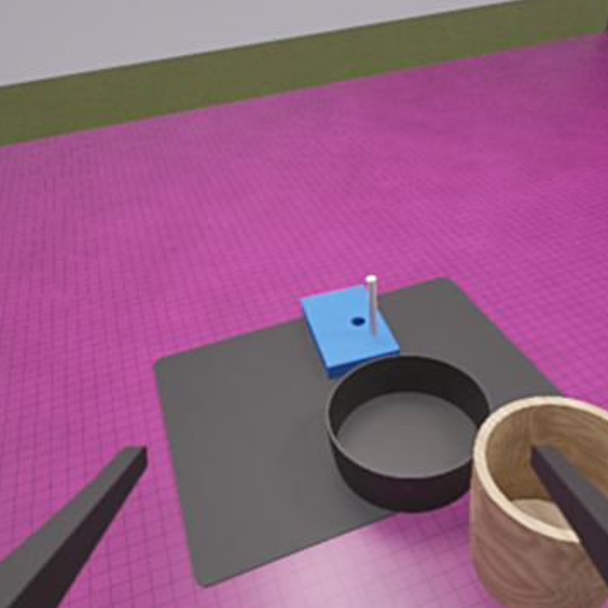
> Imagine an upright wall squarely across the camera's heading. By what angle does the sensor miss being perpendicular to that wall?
54°.
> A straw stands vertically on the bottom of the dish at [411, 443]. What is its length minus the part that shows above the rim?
3 centimeters.
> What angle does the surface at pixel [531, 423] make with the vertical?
0°.
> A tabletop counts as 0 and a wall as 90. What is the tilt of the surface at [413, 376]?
86°.
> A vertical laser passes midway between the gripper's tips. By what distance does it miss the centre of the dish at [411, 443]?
16 centimeters.
